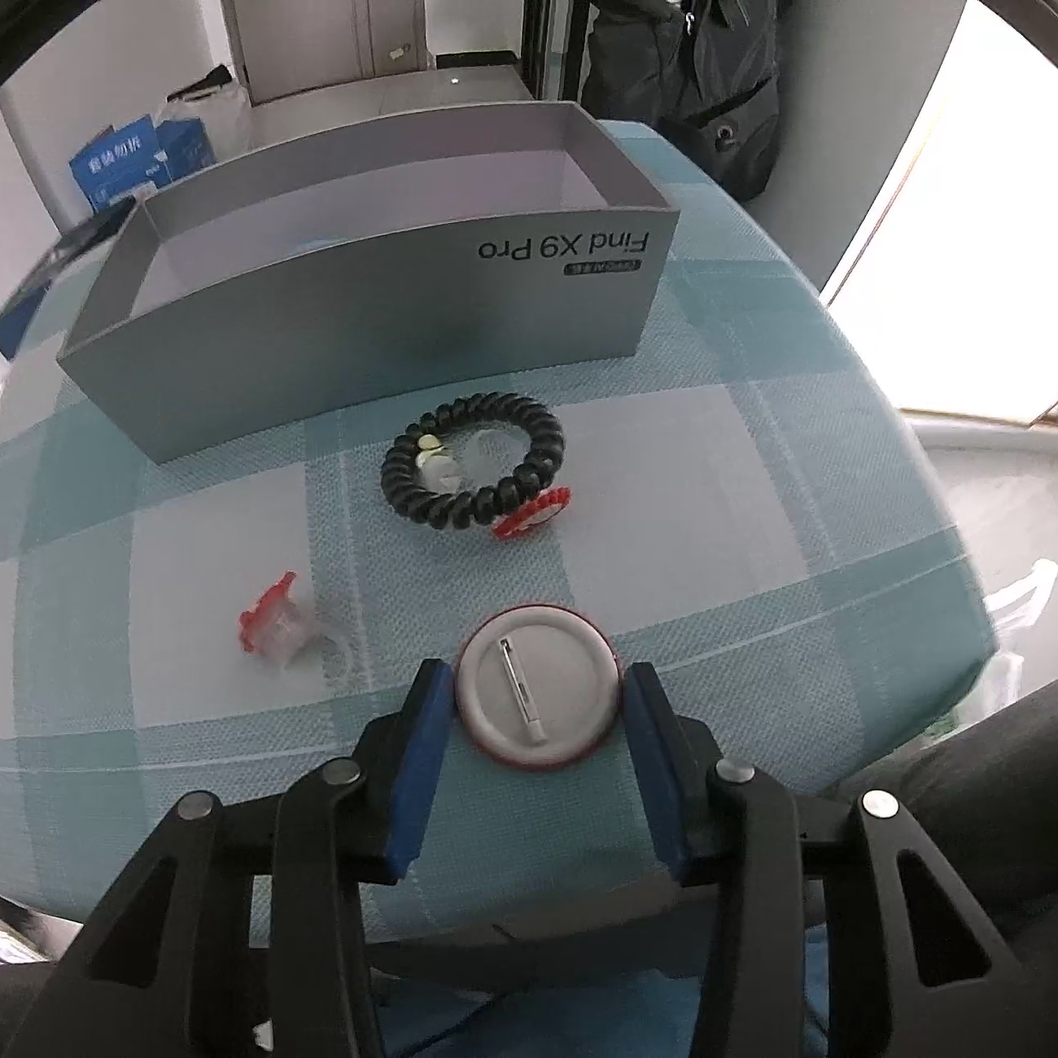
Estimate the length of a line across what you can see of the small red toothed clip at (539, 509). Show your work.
Actual span: about 2.2 cm
Opposite edges: (496, 538), (570, 490)
Span in pixels = sqrt((570 - 496)^2 + (538 - 490)^2) = 88 px
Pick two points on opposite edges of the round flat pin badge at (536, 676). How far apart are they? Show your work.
Actual span: about 4.2 cm
Opposite edges: (533, 604), (541, 770)
Span in pixels = sqrt((541 - 533)^2 + (770 - 604)^2) = 166 px
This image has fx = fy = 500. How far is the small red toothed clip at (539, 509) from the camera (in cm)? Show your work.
Distance = focal length * actual span / span in pixels = 500 * 2.2 / 88 = 12.5 cm
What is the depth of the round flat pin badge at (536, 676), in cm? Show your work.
Distance = focal length * actual span / span in pixels = 500 * 4.2 / 166 = 12.7 cm
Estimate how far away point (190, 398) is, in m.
0.122
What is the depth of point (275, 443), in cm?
14.8
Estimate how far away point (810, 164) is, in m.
0.305
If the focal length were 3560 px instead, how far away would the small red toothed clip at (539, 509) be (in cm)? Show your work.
Distance = focal length * actual span / span in pixels = 3560 * 2.2 / 88 = 89.0 cm
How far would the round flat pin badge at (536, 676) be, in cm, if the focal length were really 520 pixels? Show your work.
Distance = focal length * actual span / span in pixels = 520 * 4.2 / 166 = 13.2 cm
